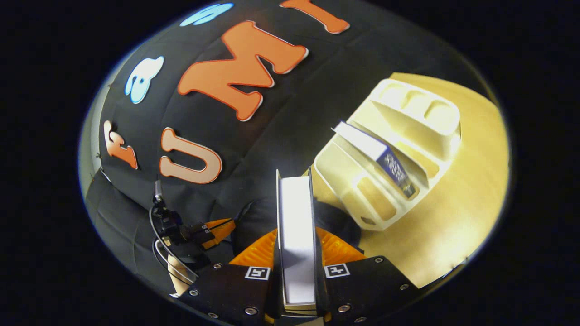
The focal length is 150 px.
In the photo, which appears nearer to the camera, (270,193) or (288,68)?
(288,68)

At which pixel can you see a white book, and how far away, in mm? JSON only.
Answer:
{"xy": [295, 217], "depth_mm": 129}

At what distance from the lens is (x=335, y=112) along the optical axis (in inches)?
20.33

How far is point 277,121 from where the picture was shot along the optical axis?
19.16 inches

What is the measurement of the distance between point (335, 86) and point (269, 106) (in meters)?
0.26

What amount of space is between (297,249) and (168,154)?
580 mm

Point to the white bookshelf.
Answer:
(410, 135)

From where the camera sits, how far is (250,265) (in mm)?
74

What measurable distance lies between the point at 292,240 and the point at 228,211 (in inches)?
22.39

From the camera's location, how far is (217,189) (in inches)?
21.04

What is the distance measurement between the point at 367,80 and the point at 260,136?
531 mm

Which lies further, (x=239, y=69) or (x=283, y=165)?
(x=283, y=165)

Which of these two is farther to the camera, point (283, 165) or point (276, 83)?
point (283, 165)

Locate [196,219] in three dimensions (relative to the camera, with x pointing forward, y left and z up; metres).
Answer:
(0.514, 0.423, -0.271)

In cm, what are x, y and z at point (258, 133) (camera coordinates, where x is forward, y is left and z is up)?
(49.8, 11.7, 13.3)

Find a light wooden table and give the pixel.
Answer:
(453, 217)

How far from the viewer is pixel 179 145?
414mm

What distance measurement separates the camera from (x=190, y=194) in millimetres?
487

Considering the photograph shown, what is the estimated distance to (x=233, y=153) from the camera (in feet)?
1.69

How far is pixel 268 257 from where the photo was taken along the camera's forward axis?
0.09m
